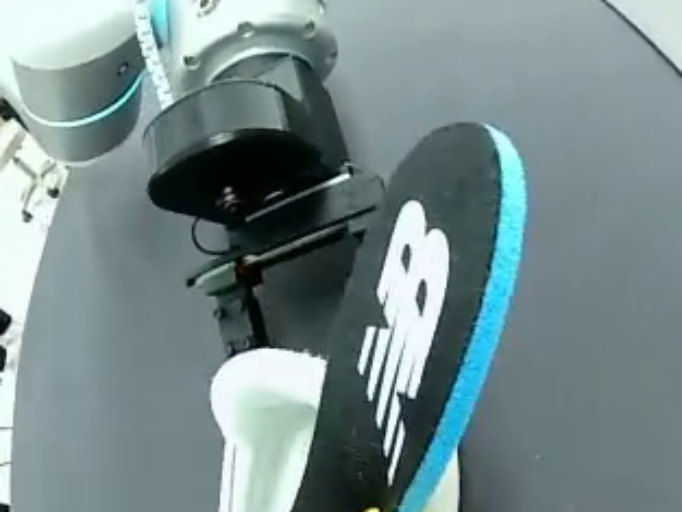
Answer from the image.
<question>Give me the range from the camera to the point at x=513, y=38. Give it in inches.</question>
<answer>Around 15.0 inches.</answer>
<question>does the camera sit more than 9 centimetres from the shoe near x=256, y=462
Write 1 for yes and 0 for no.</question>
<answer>1</answer>
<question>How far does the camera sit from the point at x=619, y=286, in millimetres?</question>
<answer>229 millimetres.</answer>
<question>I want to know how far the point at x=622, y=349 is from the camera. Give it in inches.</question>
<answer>About 8.3 inches from the camera.</answer>
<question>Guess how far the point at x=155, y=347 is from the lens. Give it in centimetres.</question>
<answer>31.5 centimetres.</answer>
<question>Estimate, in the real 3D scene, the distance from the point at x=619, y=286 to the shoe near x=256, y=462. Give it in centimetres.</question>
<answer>Around 21.6 centimetres, point to point.</answer>
